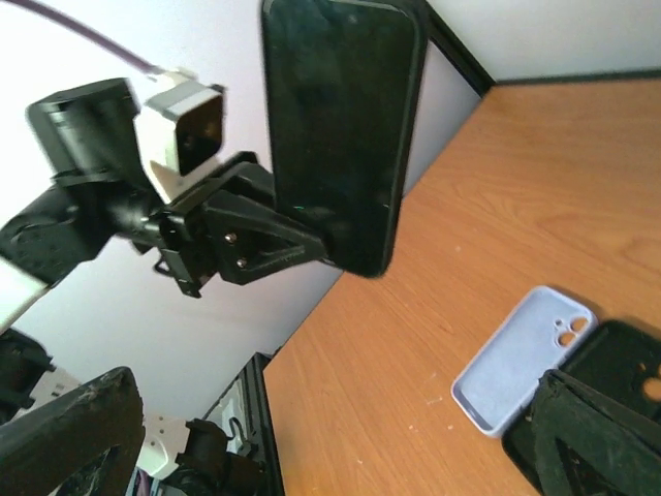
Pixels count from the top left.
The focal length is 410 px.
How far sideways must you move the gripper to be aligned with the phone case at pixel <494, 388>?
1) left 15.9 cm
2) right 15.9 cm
2)
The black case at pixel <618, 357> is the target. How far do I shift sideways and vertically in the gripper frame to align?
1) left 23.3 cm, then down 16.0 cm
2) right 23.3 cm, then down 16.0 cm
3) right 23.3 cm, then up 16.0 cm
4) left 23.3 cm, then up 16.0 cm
2)
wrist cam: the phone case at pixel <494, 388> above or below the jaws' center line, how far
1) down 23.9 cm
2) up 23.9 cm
1)
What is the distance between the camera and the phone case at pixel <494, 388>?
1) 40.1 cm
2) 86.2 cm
1)
